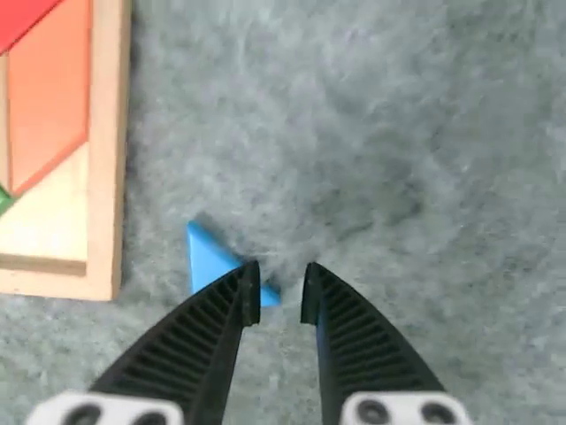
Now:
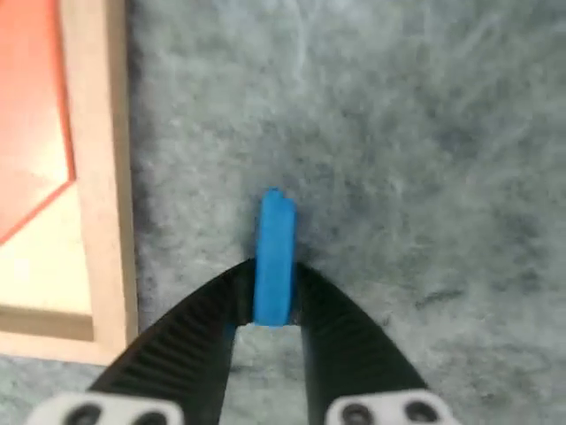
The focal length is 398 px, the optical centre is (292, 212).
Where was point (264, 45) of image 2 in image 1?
[221, 45]
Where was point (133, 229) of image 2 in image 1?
[123, 182]
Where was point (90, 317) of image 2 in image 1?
[84, 263]
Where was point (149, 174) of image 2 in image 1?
[138, 138]
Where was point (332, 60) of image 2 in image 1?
[266, 54]
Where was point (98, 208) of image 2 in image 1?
[101, 155]
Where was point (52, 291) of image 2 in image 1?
[53, 239]
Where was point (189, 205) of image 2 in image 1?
[167, 163]
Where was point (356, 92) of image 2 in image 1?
[283, 75]
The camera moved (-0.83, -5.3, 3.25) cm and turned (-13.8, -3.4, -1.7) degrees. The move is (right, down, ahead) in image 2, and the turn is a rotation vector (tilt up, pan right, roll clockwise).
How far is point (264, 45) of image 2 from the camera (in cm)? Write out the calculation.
In image 1: (221, 45)
Lens distortion: small
Without the rotation = (221, 45) rotated by (13.8, 3.4, 1.7) degrees = (244, -83)
Parallax in y = -83 - 45 = -128 px
Pixels from centre = -83 - 212 = -295 px
Depth = (focal length * move down - pixels from centre * move ahead) / parallax = (398 * (-5.3) - (-295) * 3.25) / (-128) = (-2109.4 - (-958.75)) / (-128) = -1150.65 / (-128) = 9.0 cm
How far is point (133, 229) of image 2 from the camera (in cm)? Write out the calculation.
In image 1: (123, 182)
Lens distortion: small
Without the rotation = (123, 182) rotated by (13.8, 3.4, 1.7) degrees = (145, 79)
Parallax in y = 79 - 229 = -150 px
Pixels from centre = 79 - 212 = -133 px
Depth = (focal length * move down - pixels from centre * move ahead) / parallax = (398 * (-5.3) - (-133) * 3.25) / (-150) = (-2109.4 - (-432.25)) / (-150) = -1677.15 / (-150) = 11.2 cm
